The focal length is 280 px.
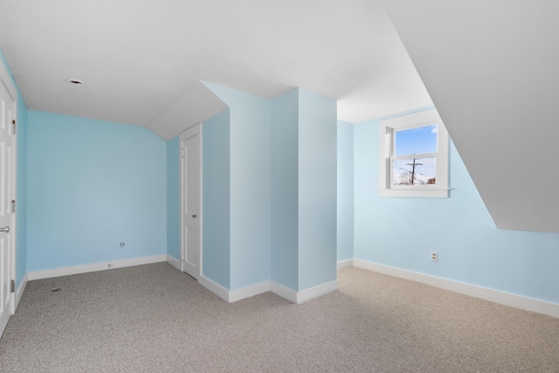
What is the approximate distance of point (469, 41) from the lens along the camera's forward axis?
154 centimetres

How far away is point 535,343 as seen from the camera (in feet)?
7.09

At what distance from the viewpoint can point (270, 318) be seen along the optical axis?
2.66 meters

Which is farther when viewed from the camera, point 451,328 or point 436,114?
point 436,114

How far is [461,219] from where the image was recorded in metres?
3.38

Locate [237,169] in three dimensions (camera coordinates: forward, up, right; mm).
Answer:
(3253, 187, -487)

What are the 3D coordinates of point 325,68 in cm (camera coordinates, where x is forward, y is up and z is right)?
(265, 110, 44)

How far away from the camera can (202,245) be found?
3775mm

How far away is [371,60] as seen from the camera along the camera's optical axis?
2.48m

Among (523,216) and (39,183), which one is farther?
(39,183)

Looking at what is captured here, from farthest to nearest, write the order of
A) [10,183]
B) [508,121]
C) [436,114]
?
[436,114], [10,183], [508,121]

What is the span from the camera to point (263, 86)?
10.2ft

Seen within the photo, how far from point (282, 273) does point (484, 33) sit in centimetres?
276

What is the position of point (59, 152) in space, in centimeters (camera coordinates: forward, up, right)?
(423, 50, -325)

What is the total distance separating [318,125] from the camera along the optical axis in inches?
130

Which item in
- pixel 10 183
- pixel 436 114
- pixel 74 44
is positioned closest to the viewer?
pixel 74 44

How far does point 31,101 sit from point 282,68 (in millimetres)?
3367

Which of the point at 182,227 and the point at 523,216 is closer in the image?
the point at 523,216

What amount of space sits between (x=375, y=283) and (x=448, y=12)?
3143 mm

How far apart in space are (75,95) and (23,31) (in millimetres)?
1460

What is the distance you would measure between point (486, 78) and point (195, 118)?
321cm

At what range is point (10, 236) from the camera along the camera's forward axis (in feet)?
9.16

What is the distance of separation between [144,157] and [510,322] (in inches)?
213
